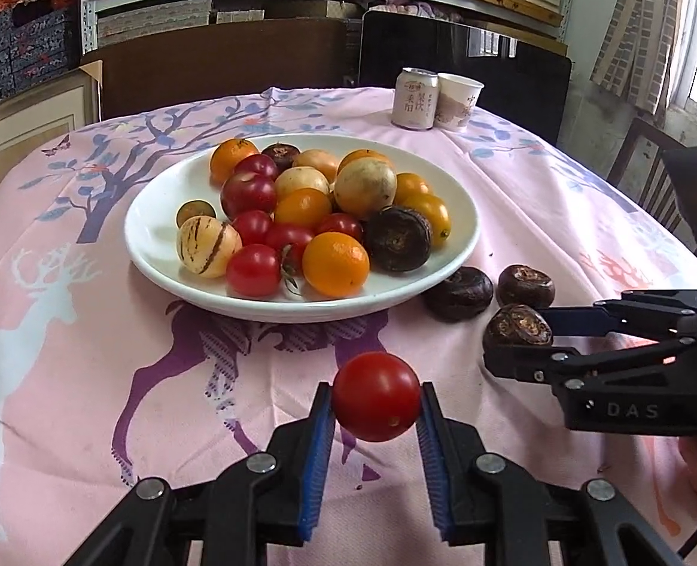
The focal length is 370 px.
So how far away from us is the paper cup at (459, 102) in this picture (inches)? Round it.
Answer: 19
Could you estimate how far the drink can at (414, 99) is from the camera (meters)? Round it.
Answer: 0.48
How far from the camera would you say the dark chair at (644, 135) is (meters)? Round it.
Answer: 0.67
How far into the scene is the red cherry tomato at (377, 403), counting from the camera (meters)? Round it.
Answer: 0.11
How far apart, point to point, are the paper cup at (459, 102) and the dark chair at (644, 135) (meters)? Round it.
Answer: 0.63
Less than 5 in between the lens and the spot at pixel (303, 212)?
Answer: no
